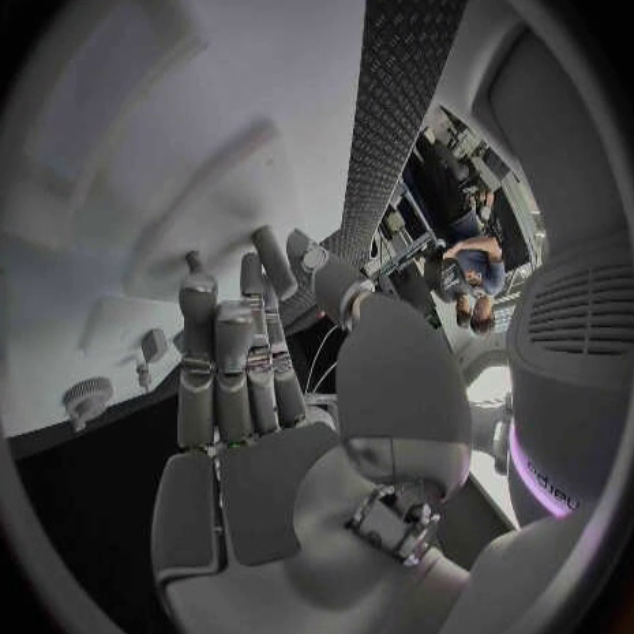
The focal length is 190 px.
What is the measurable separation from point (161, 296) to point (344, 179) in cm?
16.1

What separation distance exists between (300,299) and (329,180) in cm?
30.3

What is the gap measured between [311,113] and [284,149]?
0.021m

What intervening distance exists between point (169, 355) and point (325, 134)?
9.97 inches

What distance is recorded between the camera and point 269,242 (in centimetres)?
11.9

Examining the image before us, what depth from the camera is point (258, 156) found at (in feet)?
0.243

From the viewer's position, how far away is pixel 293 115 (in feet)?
0.219

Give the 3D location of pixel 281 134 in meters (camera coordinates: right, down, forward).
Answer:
(-0.017, -0.073, 0.072)

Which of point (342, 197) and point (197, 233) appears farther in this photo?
point (342, 197)

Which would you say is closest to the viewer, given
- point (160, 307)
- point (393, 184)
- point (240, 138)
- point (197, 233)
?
point (240, 138)

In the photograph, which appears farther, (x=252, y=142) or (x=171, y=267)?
(x=171, y=267)

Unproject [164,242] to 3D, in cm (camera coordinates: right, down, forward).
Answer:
(-7.9, -3.1, 7.1)

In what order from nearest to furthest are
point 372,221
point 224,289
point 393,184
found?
point 224,289
point 393,184
point 372,221

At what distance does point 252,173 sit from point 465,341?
3.563m

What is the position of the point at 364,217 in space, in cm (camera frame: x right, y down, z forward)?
(7.4, -12.3, 26.1)

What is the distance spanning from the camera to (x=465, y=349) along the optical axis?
2494 mm

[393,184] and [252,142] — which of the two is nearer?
[252,142]

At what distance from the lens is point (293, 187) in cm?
11.2

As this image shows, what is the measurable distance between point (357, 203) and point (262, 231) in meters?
0.139

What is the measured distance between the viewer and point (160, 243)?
7.0 centimetres

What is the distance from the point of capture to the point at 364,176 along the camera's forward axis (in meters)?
0.160

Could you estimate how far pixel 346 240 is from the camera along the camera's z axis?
298 mm

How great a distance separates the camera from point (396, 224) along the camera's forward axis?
1.194 m
